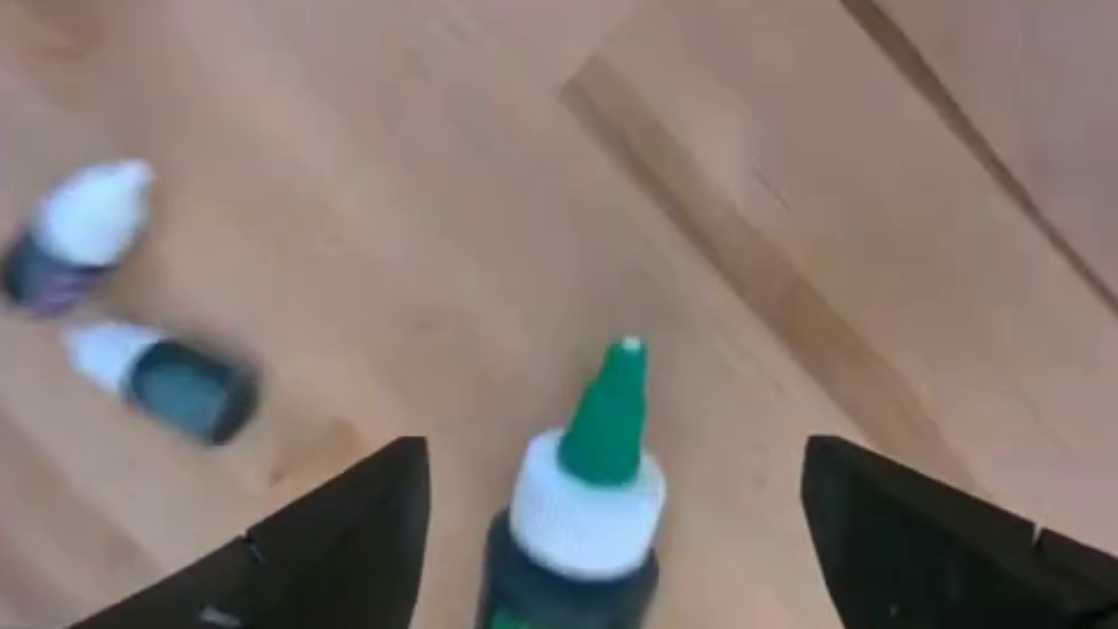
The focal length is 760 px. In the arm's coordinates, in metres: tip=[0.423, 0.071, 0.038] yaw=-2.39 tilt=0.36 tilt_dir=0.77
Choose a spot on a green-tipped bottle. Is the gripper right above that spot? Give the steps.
Green-tipped bottle: at (569, 565)
Where the gripper would land: (694, 372)
Gap right in the image ≈ -0.013 m
Gap up in the image ≈ -0.025 m
Image right, in the arm's axes = (cos(yaw), sin(yaw)) = (cos(-2.39), sin(-2.39)) = (-0.731, -0.683)
Image up, in the arm's axes = (-sin(yaw), cos(yaw)) = (0.683, -0.731)
Move = gap right · image right + gap up · image up = -0.013 · (-0.731, -0.683) + (-0.025) · (0.683, -0.731) = (-0.008, 0.027) m
New position = tip + move = (0.423, 0.071) + (-0.008, 0.027) = (0.415, 0.098) m
Distance to move = √((-0.008)² + 0.027²) = 0.028 m
Lined up (within 0.02 m)? 0.028 ≥ 0.02, so no
